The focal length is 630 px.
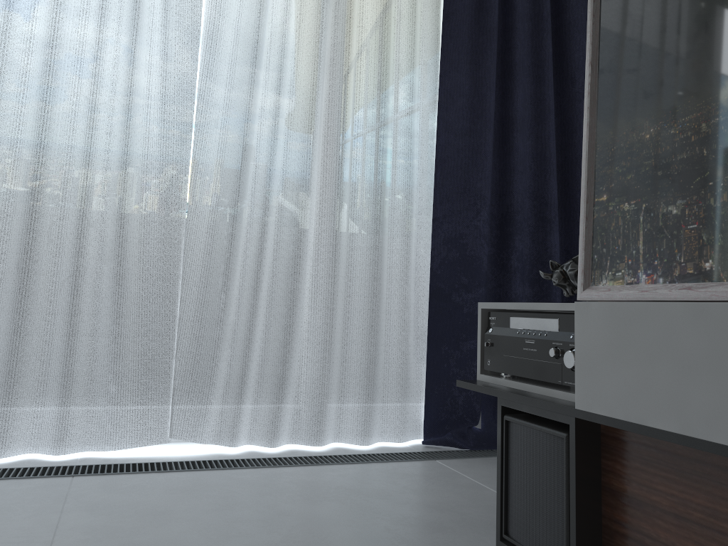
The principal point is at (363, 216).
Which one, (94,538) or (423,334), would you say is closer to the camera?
(94,538)

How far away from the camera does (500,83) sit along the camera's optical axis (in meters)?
2.60

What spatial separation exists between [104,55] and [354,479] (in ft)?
5.02

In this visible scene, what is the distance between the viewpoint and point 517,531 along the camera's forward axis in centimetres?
124

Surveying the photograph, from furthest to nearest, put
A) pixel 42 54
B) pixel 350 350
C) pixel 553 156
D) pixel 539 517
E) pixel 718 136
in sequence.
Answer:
1. pixel 553 156
2. pixel 350 350
3. pixel 42 54
4. pixel 539 517
5. pixel 718 136

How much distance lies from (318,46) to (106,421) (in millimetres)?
1430

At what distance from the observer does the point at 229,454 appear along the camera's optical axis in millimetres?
1997

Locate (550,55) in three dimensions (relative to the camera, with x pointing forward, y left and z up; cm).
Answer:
(260, -77, 67)

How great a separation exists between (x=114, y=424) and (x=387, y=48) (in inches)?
62.5

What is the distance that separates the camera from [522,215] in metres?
2.50

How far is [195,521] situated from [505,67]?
2.01m

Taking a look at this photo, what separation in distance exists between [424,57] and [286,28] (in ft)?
1.88

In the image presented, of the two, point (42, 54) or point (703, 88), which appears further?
point (42, 54)

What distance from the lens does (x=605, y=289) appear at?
1.07m

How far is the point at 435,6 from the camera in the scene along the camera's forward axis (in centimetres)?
249

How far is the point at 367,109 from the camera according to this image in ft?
7.75

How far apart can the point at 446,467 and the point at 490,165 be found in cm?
113

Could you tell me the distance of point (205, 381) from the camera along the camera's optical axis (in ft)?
6.62

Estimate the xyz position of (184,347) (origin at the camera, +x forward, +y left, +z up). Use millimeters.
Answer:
(2025, 579, -420)

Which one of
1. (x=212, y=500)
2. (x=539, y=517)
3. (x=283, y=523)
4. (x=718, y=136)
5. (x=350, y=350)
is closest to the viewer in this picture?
(x=718, y=136)

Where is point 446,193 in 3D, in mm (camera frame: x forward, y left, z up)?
(2410, -315, 89)

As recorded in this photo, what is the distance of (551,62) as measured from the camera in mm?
2601
